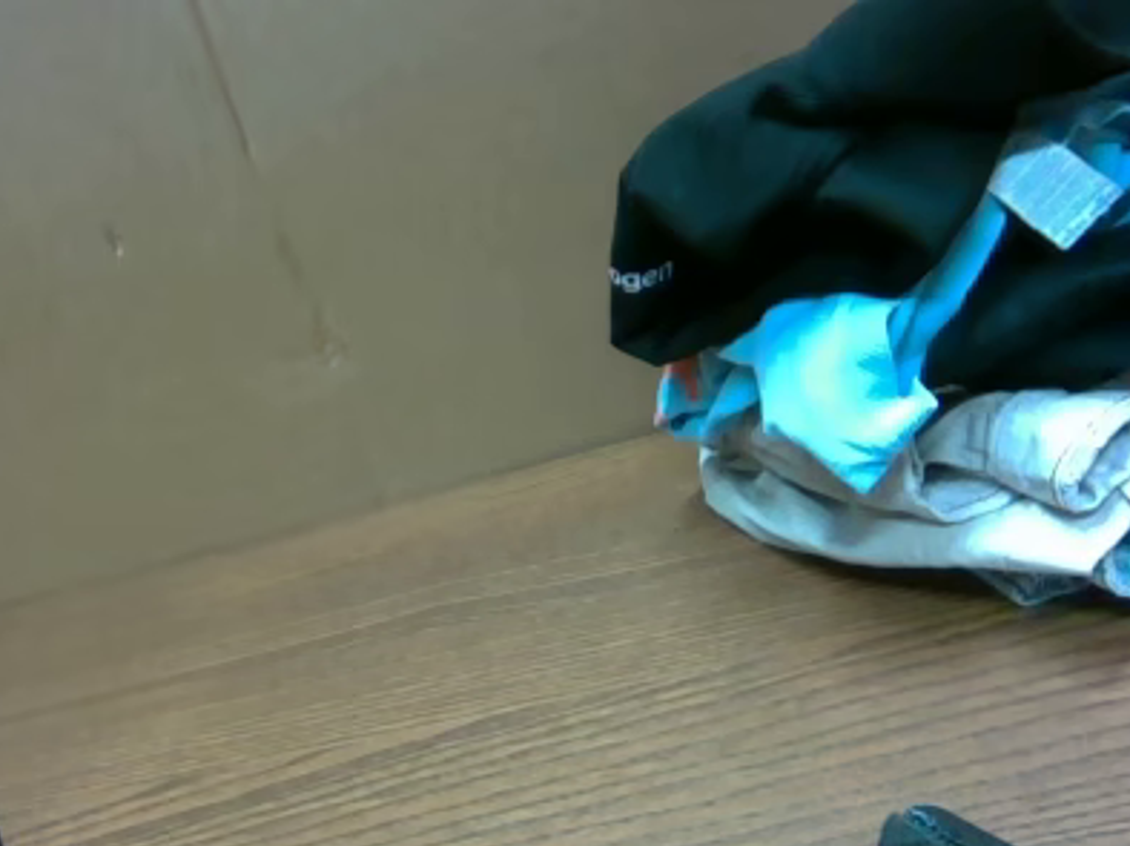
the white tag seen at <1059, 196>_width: 1.1 in
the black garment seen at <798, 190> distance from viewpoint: 14.0 in
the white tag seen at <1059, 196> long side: 1.6 in
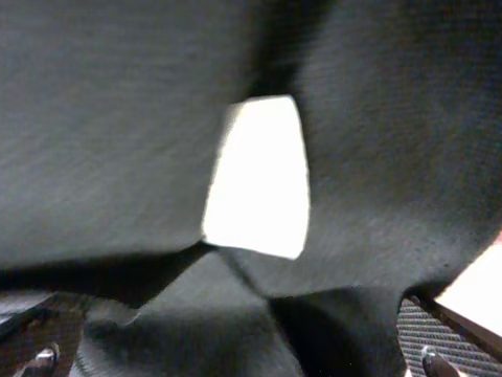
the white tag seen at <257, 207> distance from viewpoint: 4.0 in
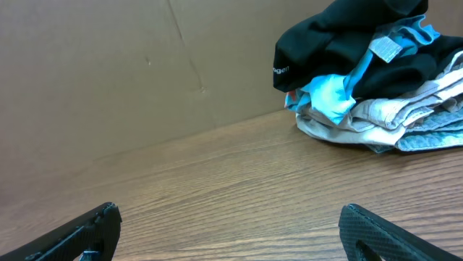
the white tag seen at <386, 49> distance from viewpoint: 13.7 in
